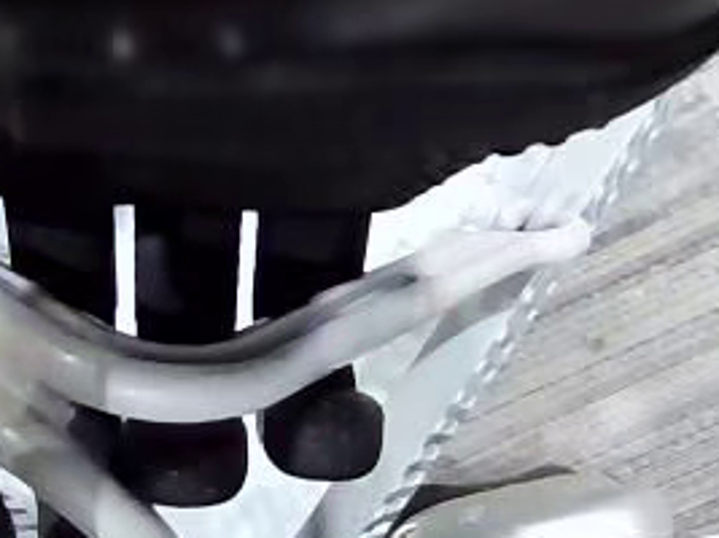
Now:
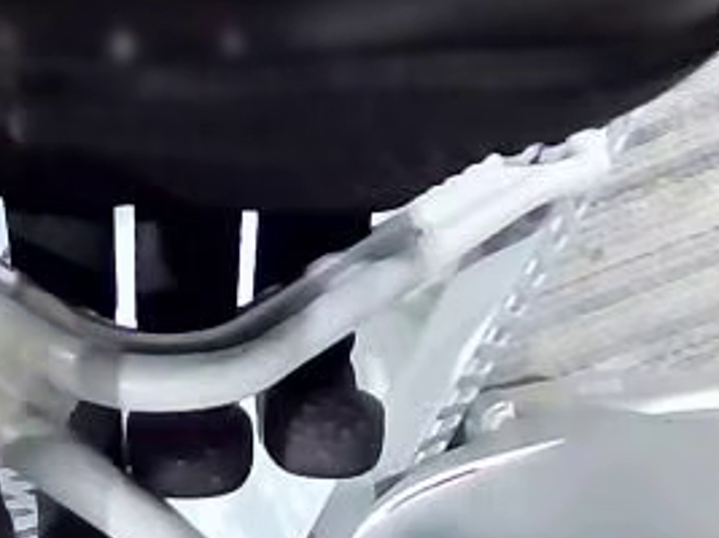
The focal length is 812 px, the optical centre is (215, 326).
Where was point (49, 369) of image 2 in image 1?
moved
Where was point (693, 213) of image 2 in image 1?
[690, 297]
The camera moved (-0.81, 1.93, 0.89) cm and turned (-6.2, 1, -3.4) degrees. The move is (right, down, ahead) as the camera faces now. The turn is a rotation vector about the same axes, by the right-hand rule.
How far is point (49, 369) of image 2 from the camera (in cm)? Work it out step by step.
Same point in image 1: it moved, so can't triangulate
Depth: about 9.5 cm
